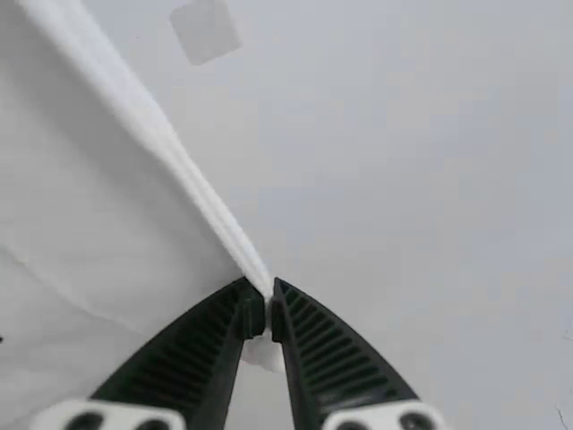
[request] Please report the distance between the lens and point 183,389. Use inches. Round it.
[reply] ~3 inches
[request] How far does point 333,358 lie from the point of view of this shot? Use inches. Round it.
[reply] ~3 inches
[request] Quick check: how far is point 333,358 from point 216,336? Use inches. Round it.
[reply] ~1 inch
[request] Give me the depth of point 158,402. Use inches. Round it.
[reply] ~3 inches
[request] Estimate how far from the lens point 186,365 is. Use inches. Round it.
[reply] ~3 inches
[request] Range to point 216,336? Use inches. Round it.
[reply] ~3 inches
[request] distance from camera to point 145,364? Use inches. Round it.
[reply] ~3 inches
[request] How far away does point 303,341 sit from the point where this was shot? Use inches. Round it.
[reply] ~3 inches
